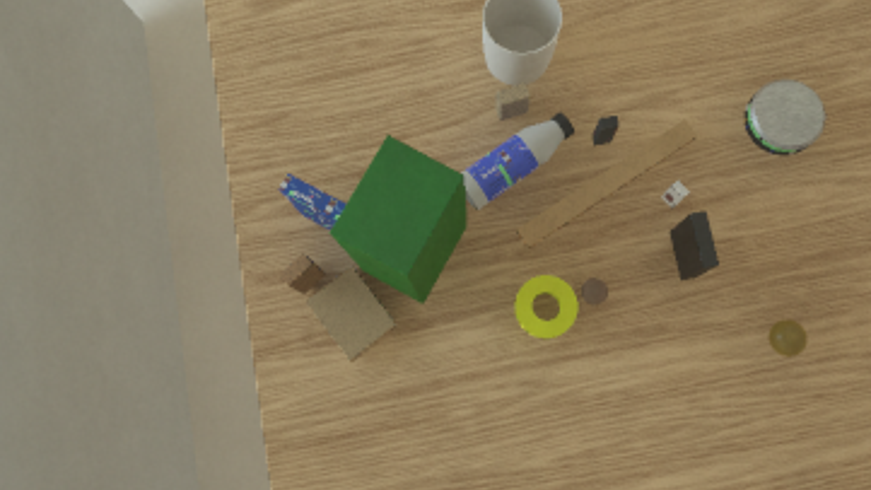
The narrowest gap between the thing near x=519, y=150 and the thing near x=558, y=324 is 9.7 centimetres.
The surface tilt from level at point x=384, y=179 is 0°.
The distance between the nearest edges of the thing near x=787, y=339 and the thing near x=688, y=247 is 9.4 centimetres.
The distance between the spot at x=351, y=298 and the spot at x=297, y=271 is 7.9 centimetres.
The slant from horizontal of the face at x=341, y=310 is 0°.
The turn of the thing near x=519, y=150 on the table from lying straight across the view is 35°.
